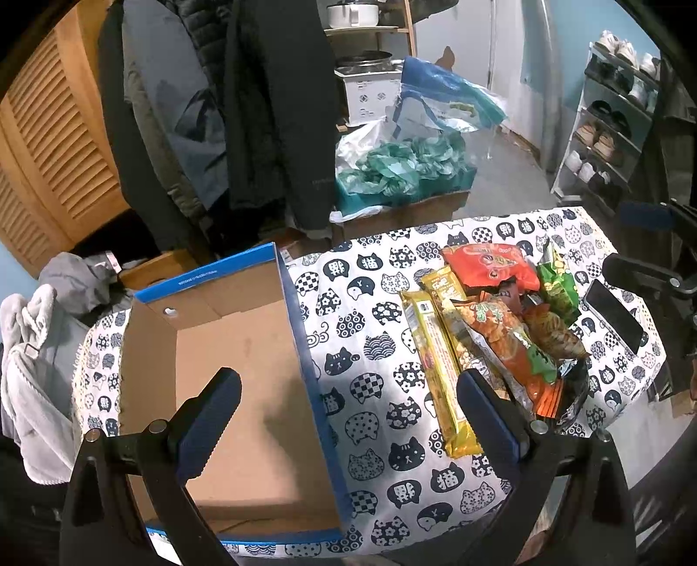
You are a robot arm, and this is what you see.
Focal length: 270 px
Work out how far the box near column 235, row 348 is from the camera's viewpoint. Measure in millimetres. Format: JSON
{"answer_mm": 351}
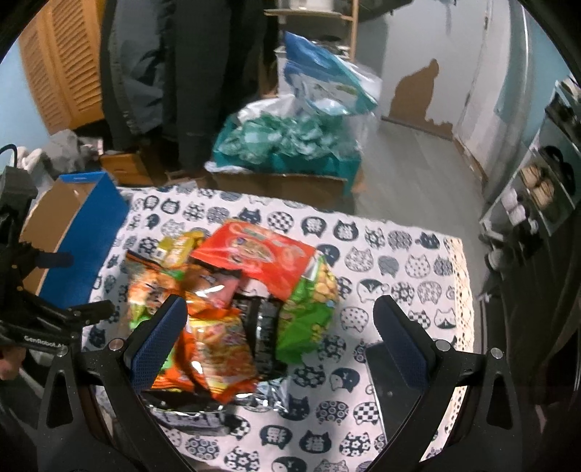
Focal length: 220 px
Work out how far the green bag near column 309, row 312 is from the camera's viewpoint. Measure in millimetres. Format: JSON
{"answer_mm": 232}
